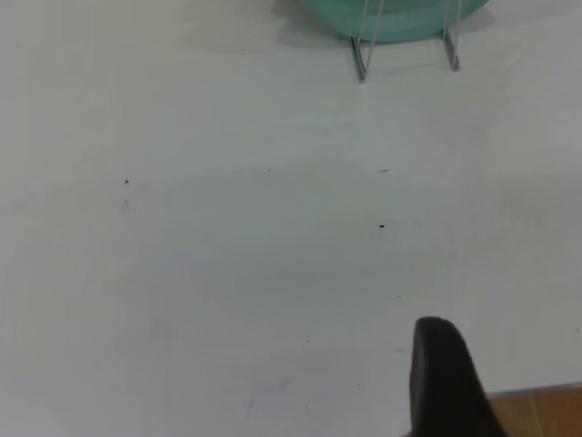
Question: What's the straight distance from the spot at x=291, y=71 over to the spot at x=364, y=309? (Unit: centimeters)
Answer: 23.3 cm

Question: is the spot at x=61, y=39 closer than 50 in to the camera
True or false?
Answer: True

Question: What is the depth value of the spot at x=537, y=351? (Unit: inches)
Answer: 16.5 in

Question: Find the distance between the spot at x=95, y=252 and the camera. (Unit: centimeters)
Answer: 47.5 cm

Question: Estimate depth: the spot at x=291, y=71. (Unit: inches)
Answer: 21.5 in

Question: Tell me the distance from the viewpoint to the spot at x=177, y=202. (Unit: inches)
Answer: 19.4 in

